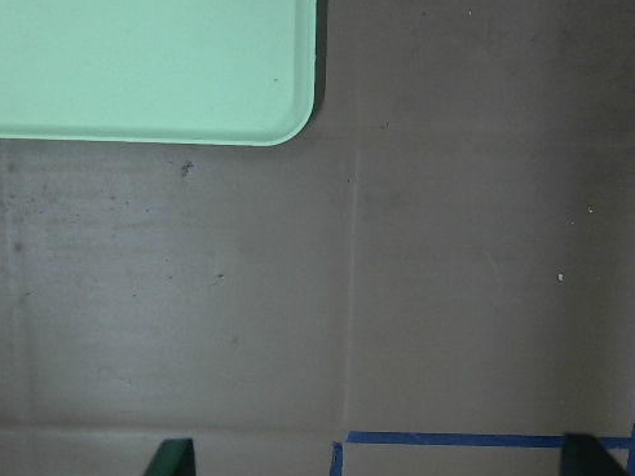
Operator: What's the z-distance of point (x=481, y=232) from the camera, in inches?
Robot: 17 inches.
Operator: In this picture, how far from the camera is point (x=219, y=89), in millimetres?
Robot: 413 millimetres.
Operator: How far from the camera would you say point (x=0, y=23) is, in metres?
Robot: 0.40 metres.
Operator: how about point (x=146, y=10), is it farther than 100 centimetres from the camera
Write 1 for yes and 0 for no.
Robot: 0
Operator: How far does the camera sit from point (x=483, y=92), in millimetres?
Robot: 412 millimetres.
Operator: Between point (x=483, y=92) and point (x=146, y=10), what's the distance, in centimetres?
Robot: 23 centimetres.
